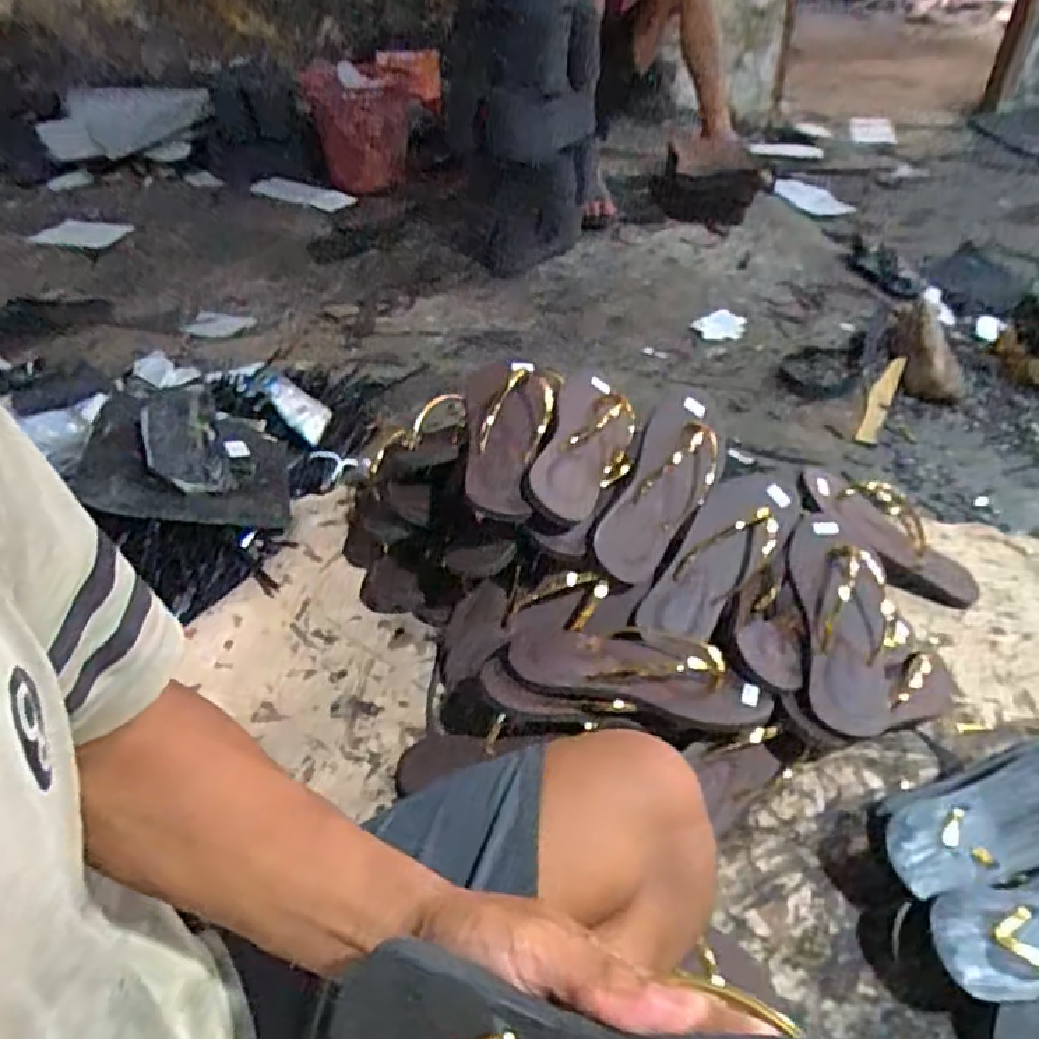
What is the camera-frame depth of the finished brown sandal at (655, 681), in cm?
70.3
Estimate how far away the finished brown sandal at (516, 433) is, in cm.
80.9
